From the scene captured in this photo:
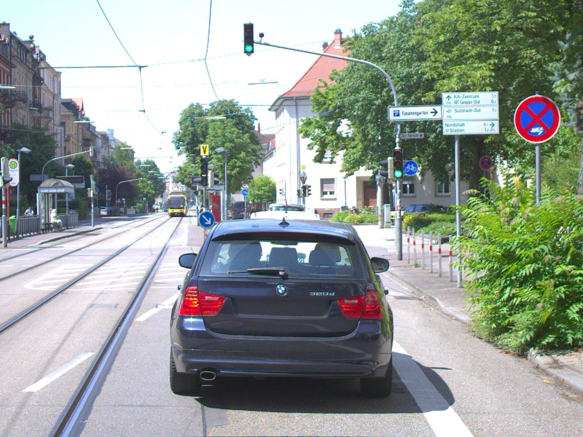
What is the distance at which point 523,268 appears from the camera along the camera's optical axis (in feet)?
46.9

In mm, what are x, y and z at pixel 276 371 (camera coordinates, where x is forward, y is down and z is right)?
(8916, 1085, -107)

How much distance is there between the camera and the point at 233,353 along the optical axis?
8890 millimetres

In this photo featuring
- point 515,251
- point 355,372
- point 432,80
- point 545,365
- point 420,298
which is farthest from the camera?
point 432,80

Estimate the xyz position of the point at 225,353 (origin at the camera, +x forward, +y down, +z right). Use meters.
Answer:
(8.90, 0.96, -0.48)

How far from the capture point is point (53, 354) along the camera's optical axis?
1263 centimetres

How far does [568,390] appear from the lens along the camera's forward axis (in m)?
11.4

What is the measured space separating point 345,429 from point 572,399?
2893 millimetres

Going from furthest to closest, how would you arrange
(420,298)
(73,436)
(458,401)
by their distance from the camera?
(420,298), (458,401), (73,436)

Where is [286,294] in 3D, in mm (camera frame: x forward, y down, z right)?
(8973, 540, -33)

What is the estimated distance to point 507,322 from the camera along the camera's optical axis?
47.1 feet

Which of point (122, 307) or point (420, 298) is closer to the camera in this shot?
point (122, 307)

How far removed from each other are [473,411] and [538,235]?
582 centimetres

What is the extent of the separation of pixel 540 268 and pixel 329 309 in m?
5.40

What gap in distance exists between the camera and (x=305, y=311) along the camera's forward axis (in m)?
9.10

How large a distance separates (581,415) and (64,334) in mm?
6952

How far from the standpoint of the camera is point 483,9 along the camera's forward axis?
41.3 meters

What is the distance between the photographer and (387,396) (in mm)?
9538

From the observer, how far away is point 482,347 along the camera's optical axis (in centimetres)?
1442

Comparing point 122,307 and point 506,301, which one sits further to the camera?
point 122,307

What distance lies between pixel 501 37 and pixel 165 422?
33961mm

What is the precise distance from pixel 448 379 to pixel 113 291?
11.3 m

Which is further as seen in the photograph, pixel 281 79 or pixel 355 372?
pixel 281 79
